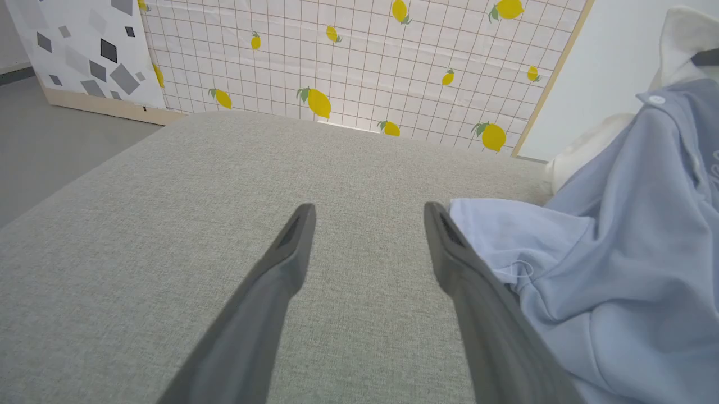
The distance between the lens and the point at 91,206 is 23.3 cm.
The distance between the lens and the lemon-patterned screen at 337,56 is 81.0 cm.
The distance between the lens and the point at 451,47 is 76.1 cm.
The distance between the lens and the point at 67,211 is 22.7 cm.
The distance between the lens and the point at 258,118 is 41.7 cm.
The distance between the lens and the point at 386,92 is 85.3 cm.
